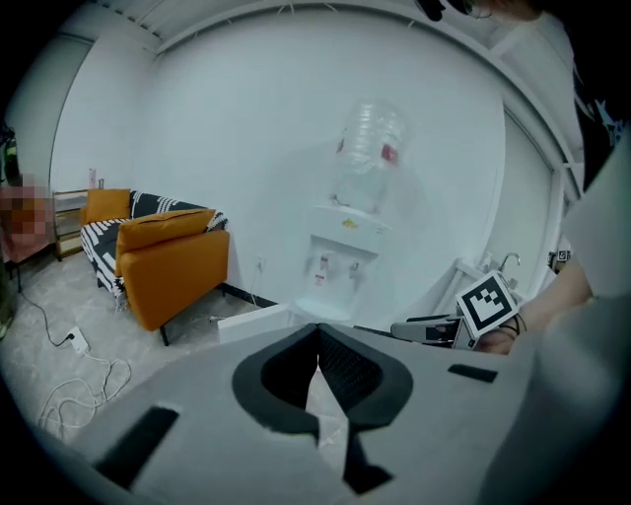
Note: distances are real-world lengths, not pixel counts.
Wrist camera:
* **range pixel (353,181) to pixel (235,242):** 86 cm
* **range pixel (385,277) to pixel (356,282):** 45 cm
* **range pixel (304,336) to pixel (221,247):** 104 cm
* **pixel (356,282) depth value:** 56 cm
* **distance from camera to pixel (304,336):** 9 cm
* **pixel (353,181) depth (from camera):** 51 cm
* **distance from camera to pixel (339,177):** 51 cm
